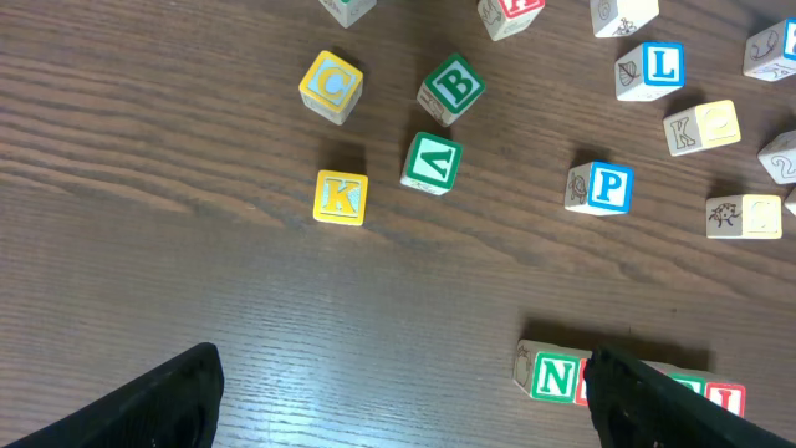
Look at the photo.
If you pull the block seen at <651, 69> toward the centre of the photo, on which side of it are you, right or left?
left
If the wooden cube seen at <454, 86> were pushed straight away from the block seen at <651, 69>, which way would it move from the camera's view, right or left?
left
